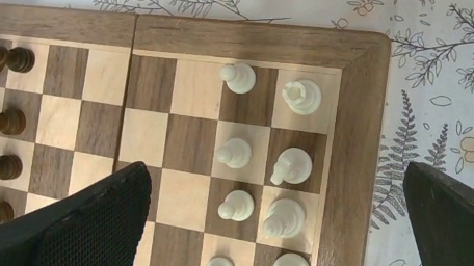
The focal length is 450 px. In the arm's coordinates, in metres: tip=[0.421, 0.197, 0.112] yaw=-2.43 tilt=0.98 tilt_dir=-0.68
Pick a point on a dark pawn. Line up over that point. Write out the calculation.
Dark pawn: at (5, 168)
Where the gripper would land: (323, 167)
Gap right in the picture ≈ -0.193 m
Gap up in the picture ≈ -0.001 m
Picture right, in the arm's axes = (cos(yaw), sin(yaw)) = (cos(-2.43), sin(-2.43)) = (-0.757, -0.653)
Picture up, in the arm's axes = (-sin(yaw), cos(yaw)) = (0.653, -0.757)
Move = gap right × picture right + gap up × picture up = -0.193 × (-0.757, -0.653) + (-0.001) × (0.653, -0.757) = (0.145, 0.127) m
Target = tip + move = (0.421, 0.197) + (0.145, 0.127) = (0.566, 0.324) m
Length of the move = √(0.145² + 0.127²) = 0.193 m
Lined up to begin with (within 0.02 m)? 0.193 ≥ 0.02, so no
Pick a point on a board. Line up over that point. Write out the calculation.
Board: at (128, 101)
Where the gripper would land: (323, 167)
Gap right in the picture ≈ -0.112 m
Gap up in the picture ≈ 0.037 m
Picture right, in the arm's axes = (cos(yaw), sin(yaw)) = (cos(-2.43), sin(-2.43)) = (-0.757, -0.653)
Picture up, in the arm's axes = (-sin(yaw), cos(yaw)) = (0.653, -0.757)
Move = gap right × picture right + gap up × picture up = -0.112 × (-0.757, -0.653) + 0.037 × (0.653, -0.757) = (0.109, 0.045) m
Target = tip + move = (0.421, 0.197) + (0.109, 0.045) = (0.530, 0.242) m
Length of the move = √(0.109² + 0.045²) = 0.118 m
Lined up to begin with (within 0.02 m)? 0.118 ≥ 0.02, so no
